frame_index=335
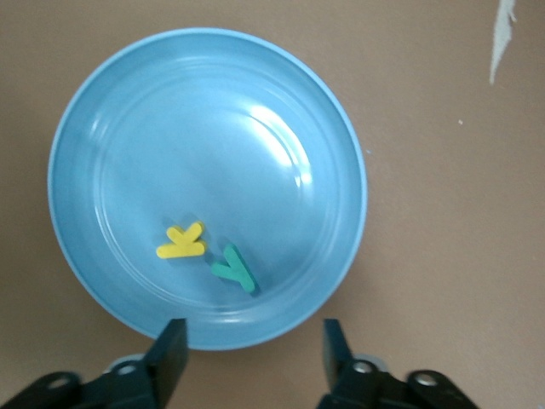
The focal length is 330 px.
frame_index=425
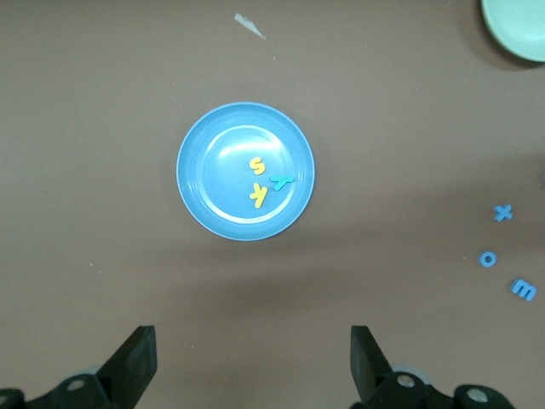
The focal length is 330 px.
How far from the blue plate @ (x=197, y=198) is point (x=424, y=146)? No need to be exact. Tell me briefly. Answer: About 351 millimetres apart.
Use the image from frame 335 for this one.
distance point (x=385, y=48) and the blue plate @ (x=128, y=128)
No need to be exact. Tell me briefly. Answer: Looks like 173 millimetres.
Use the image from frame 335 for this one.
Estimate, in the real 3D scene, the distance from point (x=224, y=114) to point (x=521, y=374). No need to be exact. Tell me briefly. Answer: roughly 279 millimetres
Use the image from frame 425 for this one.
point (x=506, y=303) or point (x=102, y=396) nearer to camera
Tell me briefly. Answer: Point (x=102, y=396), I think.
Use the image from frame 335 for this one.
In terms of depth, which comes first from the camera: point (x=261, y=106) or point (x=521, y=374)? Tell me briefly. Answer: Point (x=261, y=106) is the nearer one.
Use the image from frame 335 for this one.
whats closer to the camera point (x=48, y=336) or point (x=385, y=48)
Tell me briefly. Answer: That would be point (x=385, y=48).
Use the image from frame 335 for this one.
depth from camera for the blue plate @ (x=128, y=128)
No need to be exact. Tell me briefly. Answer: Looks like 211 millimetres.
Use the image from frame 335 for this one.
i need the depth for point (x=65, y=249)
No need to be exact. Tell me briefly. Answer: Roughly 207 millimetres from the viewpoint.
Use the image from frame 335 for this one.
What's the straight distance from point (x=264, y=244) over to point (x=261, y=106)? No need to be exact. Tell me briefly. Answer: About 90 millimetres, straight-line.
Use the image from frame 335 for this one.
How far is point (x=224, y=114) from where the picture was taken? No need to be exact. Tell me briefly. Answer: The depth is 210 millimetres.
